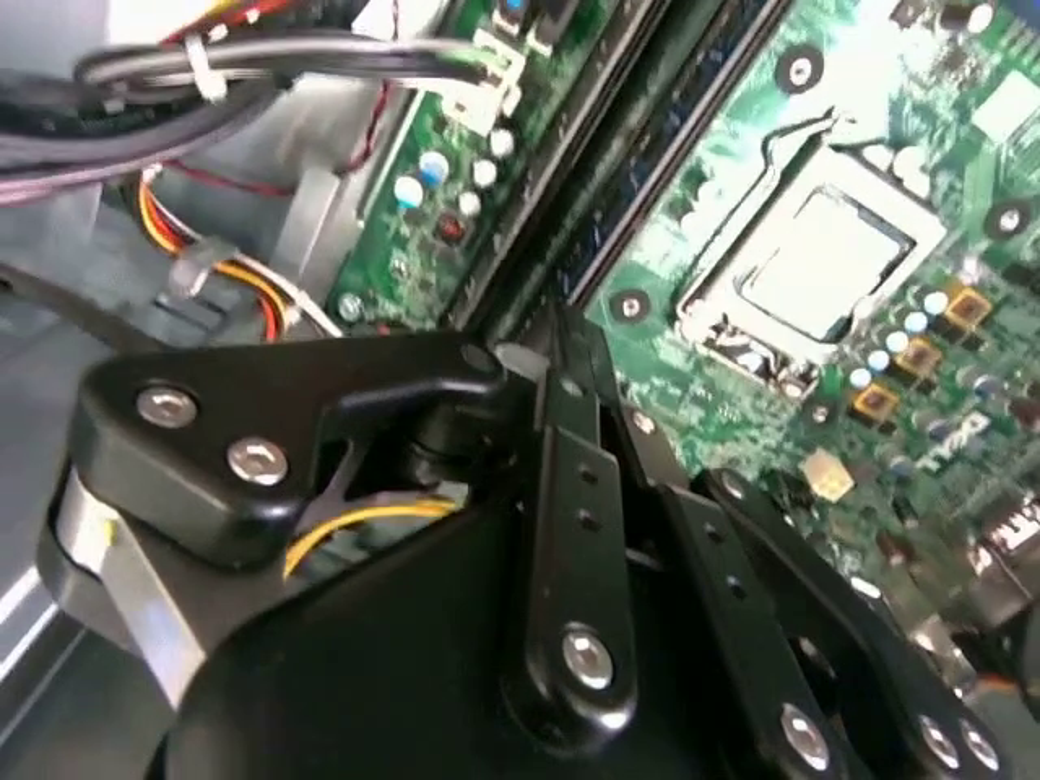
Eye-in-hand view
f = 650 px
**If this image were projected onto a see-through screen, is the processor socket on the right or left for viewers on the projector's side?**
Right.

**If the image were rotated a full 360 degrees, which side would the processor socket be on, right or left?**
Right.

